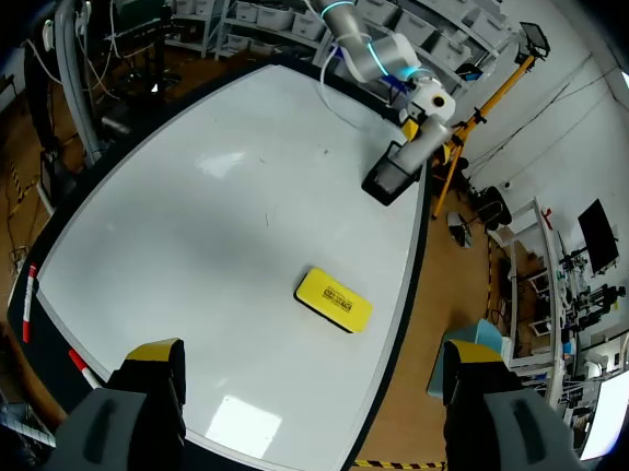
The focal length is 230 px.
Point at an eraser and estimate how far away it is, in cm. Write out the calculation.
Position in the image: (333, 301)
Edges: (324, 317), (345, 286)
Size in the image = √((345 - 324)² + (317 - 286)²) = 37 px
True size ≈ 5.3 cm
Distance = focal length × true size / size in the image = 230 × 5.3 / 37 = 32.9 cm
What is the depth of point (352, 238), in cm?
39.6
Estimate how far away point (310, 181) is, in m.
0.417
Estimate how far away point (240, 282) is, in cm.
30.5
